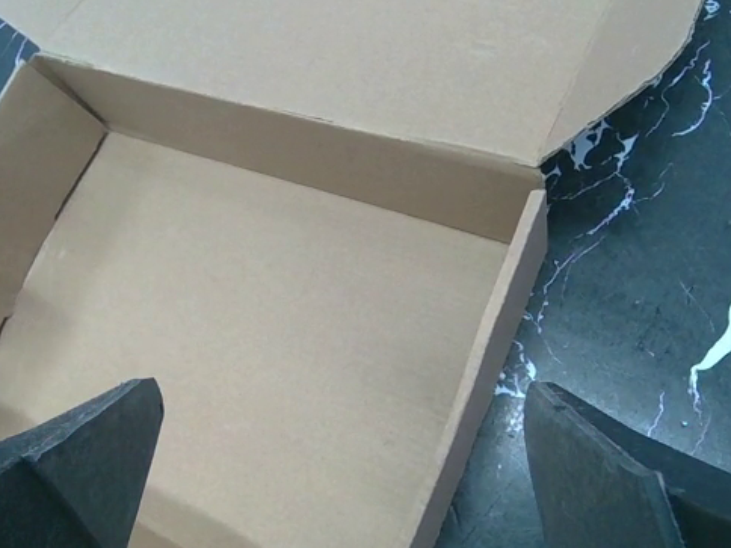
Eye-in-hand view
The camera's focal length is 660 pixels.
Quick one: is the box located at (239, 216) leftward of the tool tip? Return JSON.

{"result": true}

What's the z-distance of the box from the camera? (Unit: inches) Return JSON.

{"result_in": 13.0}

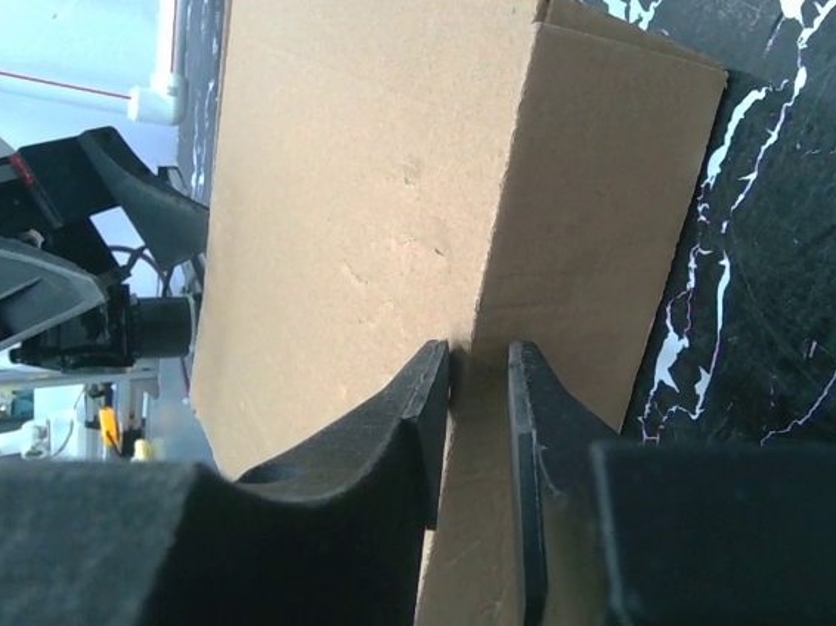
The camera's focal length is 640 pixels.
What's the z-distance of the box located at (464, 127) from the camera? (Unit: inches) Return JSON.

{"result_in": 5.6}

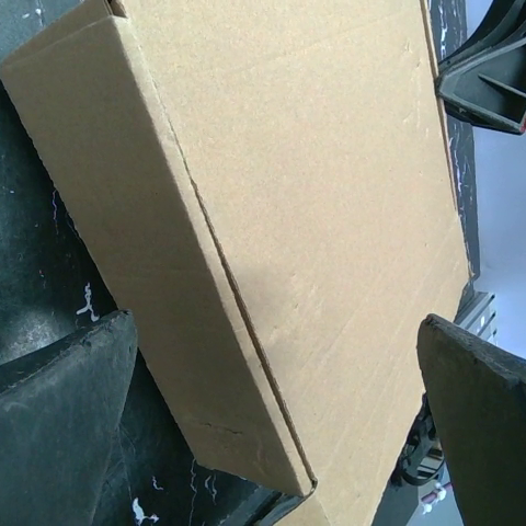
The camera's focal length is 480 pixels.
What's the z-distance of the box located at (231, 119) from the camera? (Unit: inches) Return JSON.

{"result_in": 5.9}

